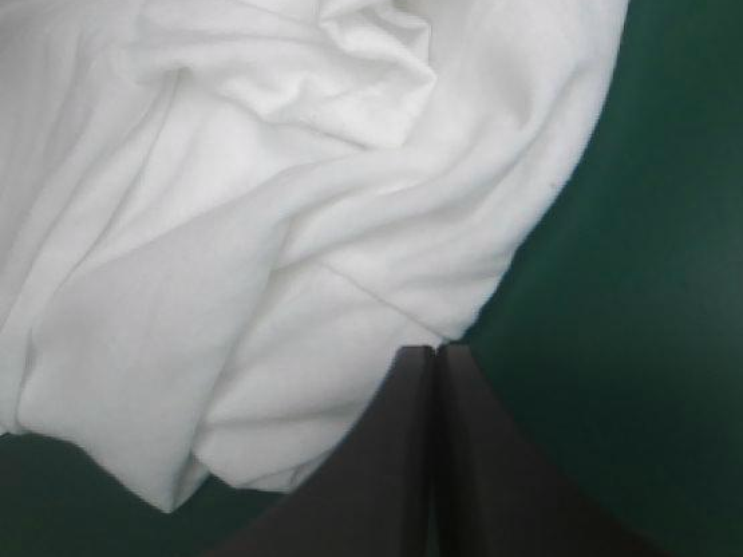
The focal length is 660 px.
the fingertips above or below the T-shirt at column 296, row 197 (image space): Below.
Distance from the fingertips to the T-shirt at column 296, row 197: 5.2 centimetres.
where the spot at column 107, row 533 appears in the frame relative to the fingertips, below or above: Below.
